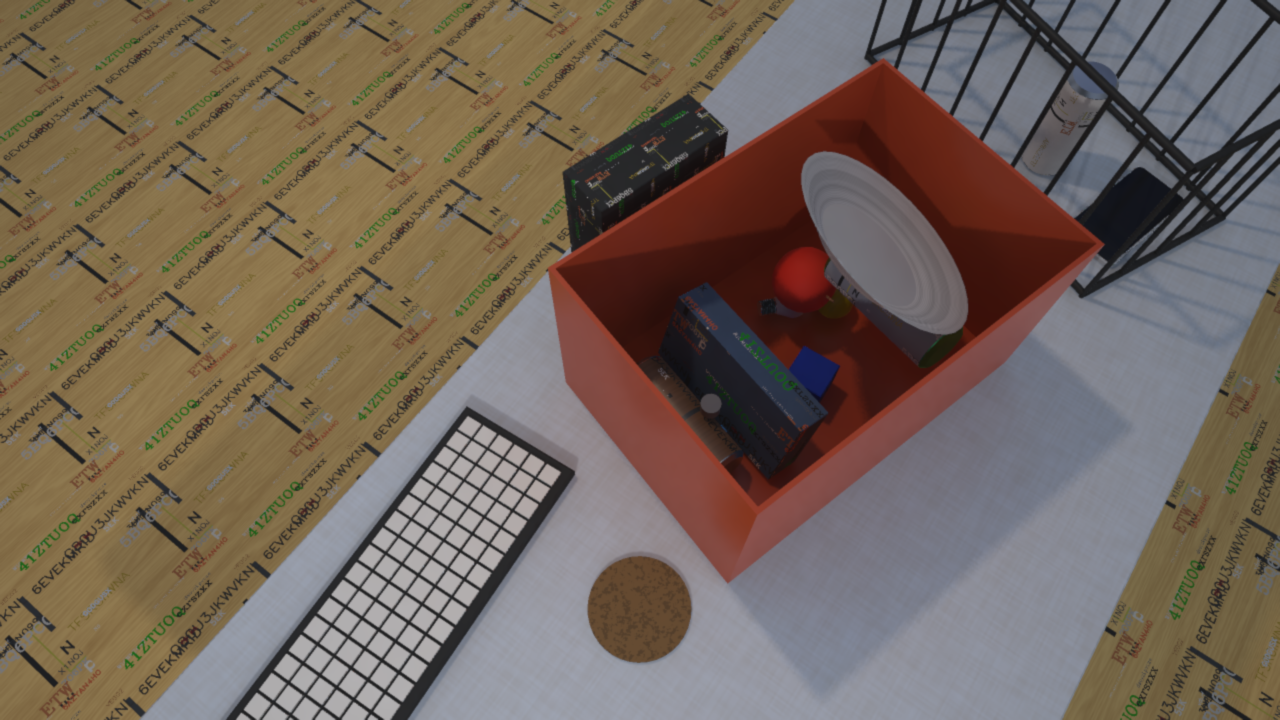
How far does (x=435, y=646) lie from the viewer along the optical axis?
786mm

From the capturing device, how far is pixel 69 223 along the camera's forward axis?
5.718 ft

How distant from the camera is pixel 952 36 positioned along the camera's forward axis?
1142 millimetres

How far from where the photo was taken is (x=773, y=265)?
98.2cm

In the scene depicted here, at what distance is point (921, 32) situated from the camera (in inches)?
44.65

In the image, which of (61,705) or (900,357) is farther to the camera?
(61,705)

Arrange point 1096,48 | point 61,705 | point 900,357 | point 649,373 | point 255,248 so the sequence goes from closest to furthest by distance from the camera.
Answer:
point 649,373
point 900,357
point 1096,48
point 61,705
point 255,248

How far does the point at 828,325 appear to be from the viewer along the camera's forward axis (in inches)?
37.35

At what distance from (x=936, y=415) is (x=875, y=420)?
26.0 centimetres

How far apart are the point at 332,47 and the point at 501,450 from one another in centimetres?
144.0

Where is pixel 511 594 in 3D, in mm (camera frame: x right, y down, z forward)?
(-119, 217, 823)

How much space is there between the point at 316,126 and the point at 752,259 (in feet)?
4.07

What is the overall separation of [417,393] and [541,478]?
792 mm

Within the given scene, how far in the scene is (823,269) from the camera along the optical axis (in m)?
0.87

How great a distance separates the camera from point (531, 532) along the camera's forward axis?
32.93 inches

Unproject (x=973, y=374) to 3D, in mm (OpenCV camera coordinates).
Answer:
(312, 14, 834)

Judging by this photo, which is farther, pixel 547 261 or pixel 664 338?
pixel 547 261
